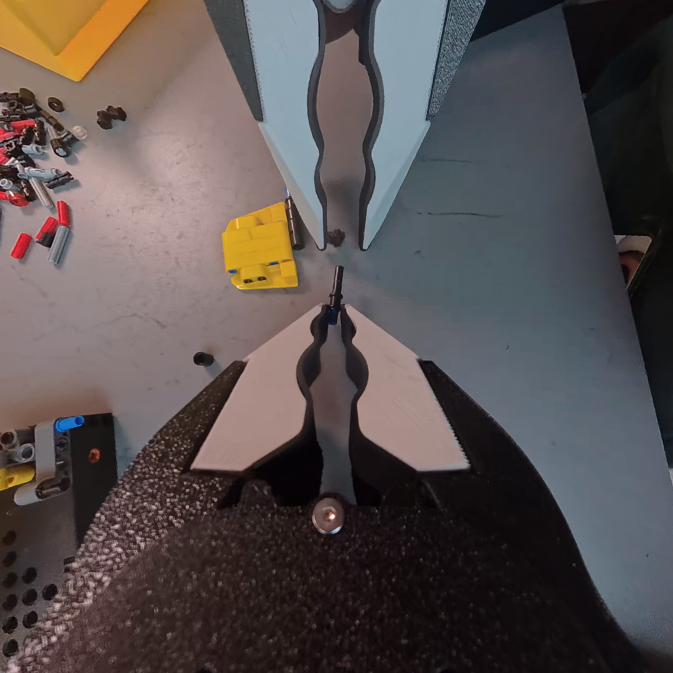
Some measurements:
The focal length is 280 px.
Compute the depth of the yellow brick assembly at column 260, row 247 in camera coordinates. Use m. About 0.162 m.
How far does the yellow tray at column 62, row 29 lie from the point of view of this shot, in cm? Depth: 16.5 cm.
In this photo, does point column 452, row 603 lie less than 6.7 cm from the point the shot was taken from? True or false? True.
